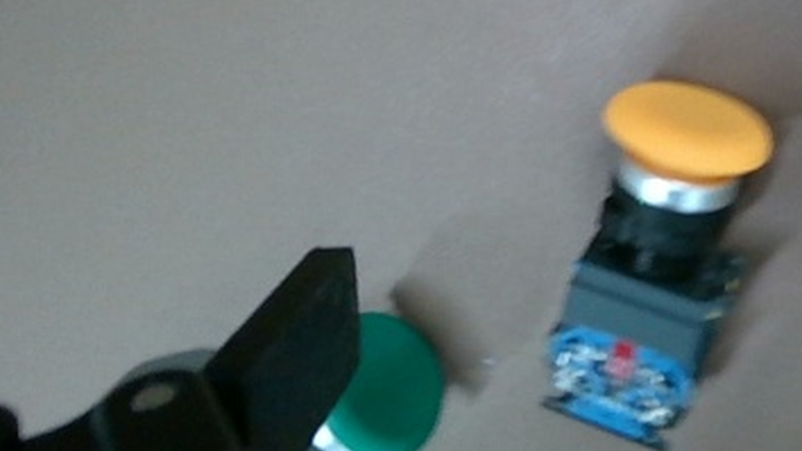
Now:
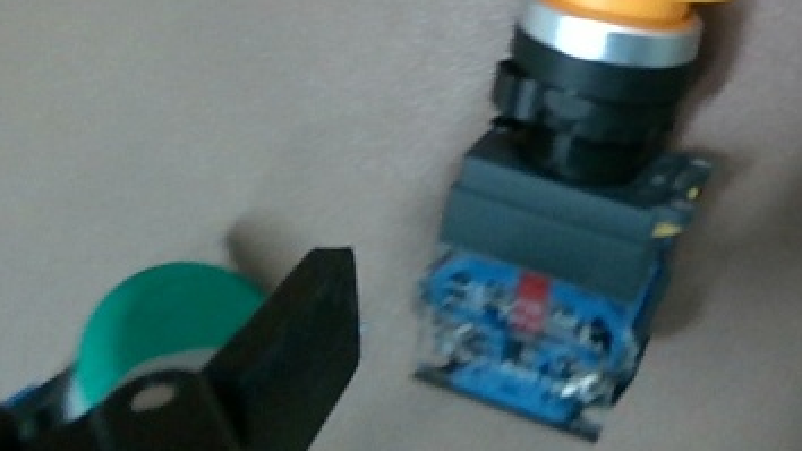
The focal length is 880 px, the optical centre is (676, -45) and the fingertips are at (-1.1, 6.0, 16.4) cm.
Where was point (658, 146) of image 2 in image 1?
[709, 253]
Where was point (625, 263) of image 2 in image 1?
[685, 336]
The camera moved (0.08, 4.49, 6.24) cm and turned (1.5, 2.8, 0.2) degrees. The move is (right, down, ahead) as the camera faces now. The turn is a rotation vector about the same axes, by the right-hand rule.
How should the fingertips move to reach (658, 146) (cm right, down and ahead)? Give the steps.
Match in image 1: (709, 253)
Lens distortion: small
With the camera's turn undone = (709, 253) rotated by (-1.5, -2.8, -0.2) degrees = (667, 279)
Disparity in y = 279 - 146 = 133 px
Pixels from centre = 279 - (-45) = 324 px
Depth = (focal length · move down - pixels from centre · move ahead) / disparity = (880 · 4.49 - 324 · 6.24) / 133 = (3951.2 - 2021.76) / 133 = 1929.44 / 133 = 14.5 cm
Right of the camera = (x - centre x) · depth / focal length = (658 - 676) · 14.5 / 880 = -0.3 cm
Down from the camera = (y - centre y) · depth / focal length = (146 - (-45)) · 14.5 / 880 = 3.1 cm
Offset = (right, down, depth) - fingertips = (-0.3, 3.1, 14.5) - (-1.1, 6.0, 16.4) = (0.8, -2.9, -1.9) cm
Would the fingertips close on that exact spot? no
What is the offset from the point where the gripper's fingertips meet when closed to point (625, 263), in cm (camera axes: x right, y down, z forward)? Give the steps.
Match in image 1: (685, 336)
Lens distortion: small
With the camera's turn undone = (685, 336) rotated by (-1.5, -2.8, -0.2) degrees = (643, 364)
Disparity in y = 364 - 263 = 101 px
Pixels from centre = 364 - (-45) = 409 px
Depth = (focal length · move down - pixels from centre · move ahead) / disparity = (880 · 4.49 - 409 · 6.24) / 101 = (3951.2 - 2552.16) / 101 = 1399.04 / 101 = 13.9 cm
Right of the camera = (x - centre x) · depth / focal length = (625 - 676) · 13.9 / 880 = -0.8 cm
Down from the camera = (y - centre y) · depth / focal length = (263 - (-45)) · 13.9 / 880 = 4.9 cm
Offset = (right, down, depth) - fingertips = (-0.8, 4.9, 13.9) - (-1.1, 6.0, 16.4) = (0.3, -1.1, -2.5) cm
Would the fingertips close on that exact spot? maybe
